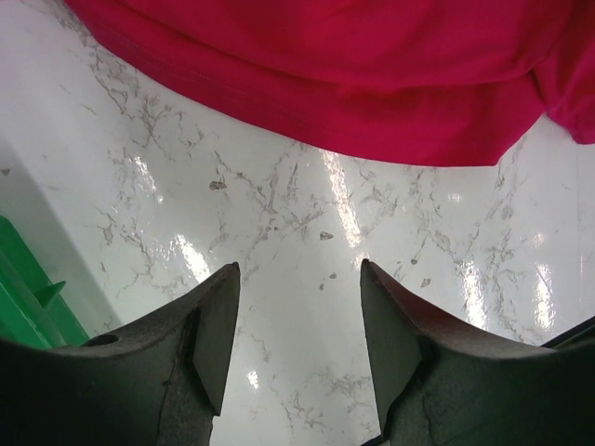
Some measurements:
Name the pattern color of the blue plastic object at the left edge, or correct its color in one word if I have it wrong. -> Green
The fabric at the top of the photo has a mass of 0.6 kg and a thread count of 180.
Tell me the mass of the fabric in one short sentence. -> The fabric has a mass of 0.6 kg.
How far away from the viewer does the red hem at [373, 121] sit in mm? Use a full sentence. -> The z-distance from the camera to the red hem at [373, 121] is 235 millimeters.
How far off is the point at [449, 210] from whoever took this picture in mm? Use a full sentence. -> The depth of the point at [449, 210] is 292 millimeters.
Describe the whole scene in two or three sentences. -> A piece of red fabric lies across the top of a glossy white surface with gray, marble-like veining. A green plastic object is partly visible at the left edge, and two black gripper fingers reach in from the bottom. Bright reflections of lights show on the shiny surface.
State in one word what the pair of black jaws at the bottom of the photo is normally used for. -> Gripping
